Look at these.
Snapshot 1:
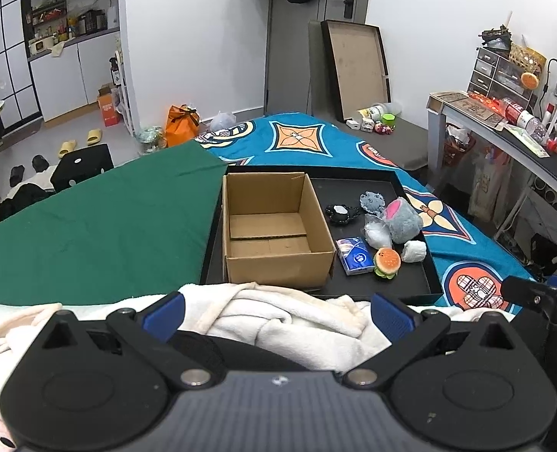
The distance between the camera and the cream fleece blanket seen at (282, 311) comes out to 351 mm.
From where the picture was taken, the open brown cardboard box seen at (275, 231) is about 528 mm away.
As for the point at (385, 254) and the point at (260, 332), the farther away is the point at (385, 254).
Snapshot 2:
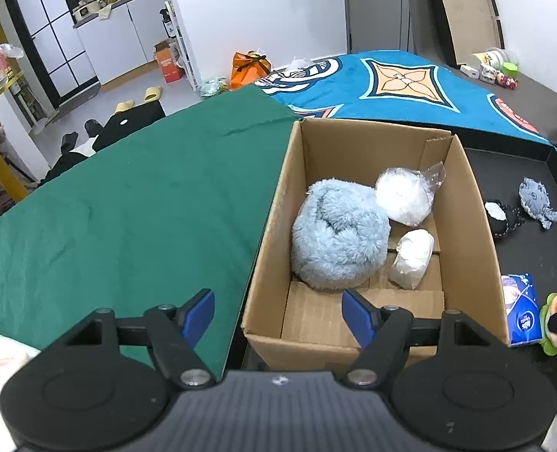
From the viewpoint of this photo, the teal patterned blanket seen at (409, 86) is 456 mm away.
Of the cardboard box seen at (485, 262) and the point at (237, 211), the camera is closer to the cardboard box seen at (485, 262).
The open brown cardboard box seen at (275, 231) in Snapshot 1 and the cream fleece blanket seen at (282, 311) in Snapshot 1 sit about 203 mm from each other.
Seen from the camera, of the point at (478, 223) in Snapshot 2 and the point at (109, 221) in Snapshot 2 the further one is the point at (109, 221) in Snapshot 2.
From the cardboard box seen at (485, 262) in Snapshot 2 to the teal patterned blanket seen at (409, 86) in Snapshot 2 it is 436 mm.
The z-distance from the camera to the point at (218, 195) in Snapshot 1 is 621 mm.
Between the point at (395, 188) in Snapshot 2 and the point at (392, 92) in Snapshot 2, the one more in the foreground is the point at (395, 188) in Snapshot 2.
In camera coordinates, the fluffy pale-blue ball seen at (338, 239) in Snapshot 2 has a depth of 202 mm.
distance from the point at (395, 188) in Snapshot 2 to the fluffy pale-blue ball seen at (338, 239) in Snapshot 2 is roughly 77 mm
